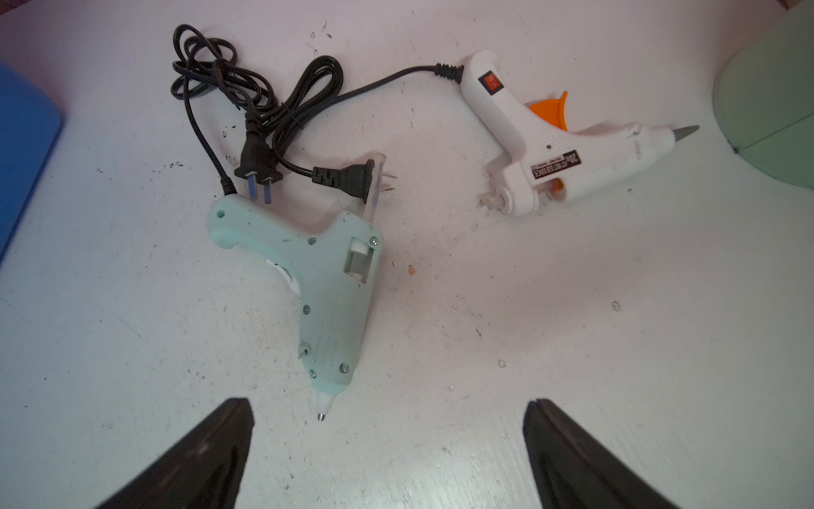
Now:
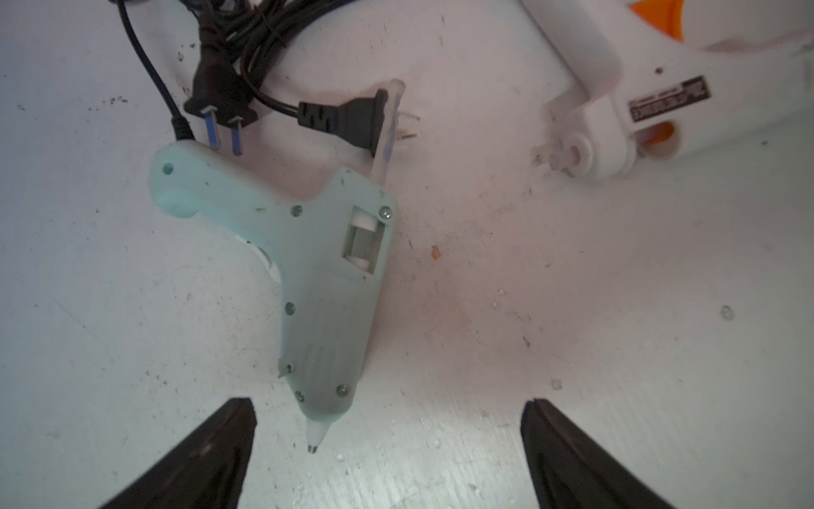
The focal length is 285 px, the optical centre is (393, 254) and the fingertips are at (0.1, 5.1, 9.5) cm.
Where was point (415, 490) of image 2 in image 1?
[399, 453]
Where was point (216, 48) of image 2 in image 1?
[257, 133]
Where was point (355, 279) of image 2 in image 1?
[353, 287]
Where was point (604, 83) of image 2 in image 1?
[516, 154]
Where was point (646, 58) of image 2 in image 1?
[540, 139]
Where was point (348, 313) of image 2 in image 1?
[348, 312]
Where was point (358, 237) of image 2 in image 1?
[354, 258]
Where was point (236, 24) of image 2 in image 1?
[269, 115]
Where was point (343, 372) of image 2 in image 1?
[344, 355]
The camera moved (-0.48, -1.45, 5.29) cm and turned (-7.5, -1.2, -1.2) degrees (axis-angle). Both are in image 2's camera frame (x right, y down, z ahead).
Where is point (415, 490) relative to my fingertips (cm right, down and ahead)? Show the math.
Match in image 1: (399, 453)
Lens distortion: small
Without the rotation = (399, 453) rotated by (7.5, 1.2, 1.2) degrees = (401, 402)
Parallax in y = 402 − 490 = -88 px
Pixels from centre = 402 − 254 = 148 px
Depth = (focal length × move down − pixels from centre × move ahead) / parallax = (285 × (-1.45) − 148 × 5.29) / (-88) = (-413.25 − 782.92) / (-88) = -1196.17 / (-88) = 13.6 cm
Right of the camera ≈ 1.1 cm
Down from the camera ≈ 10.5 cm
Offset = (right, down, depth) − fingertips = (1.1, 10.5, 13.6) − (0.1, 5.1, 9.5) = (1.0, 5.4, 4.1) cm
Is that point where the fingertips would close? no
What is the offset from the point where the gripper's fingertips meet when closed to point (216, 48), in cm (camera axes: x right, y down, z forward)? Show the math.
Match in image 1: (257, 133)
Lens distortion: small
Without the rotation = (257, 133) rotated by (7.5, 1.2, 1.2) degrees = (258, 85)
Parallax in x = 258 − 216 = 42 px
Pixels from centre = 258 − 393 = -135 px
Depth = (focal length × move right − pixels from centre × move ahead) / parallax = (285 × (-0.48) − (-135) × 5.29) / 42 = (-136.8 − (-714.15)) / 42 = 577.35 / 42 = 13.7 cm
Right of the camera ≈ -8.5 cm
Down from the camera ≈ -9.3 cm
Offset = (right, down, depth) − fingertips = (-8.5, -9.3, 13.7) − (0.1, 5.1, 9.5) = (-8.6, -14.4, 4.2) cm
Is that point where the fingertips would close? no
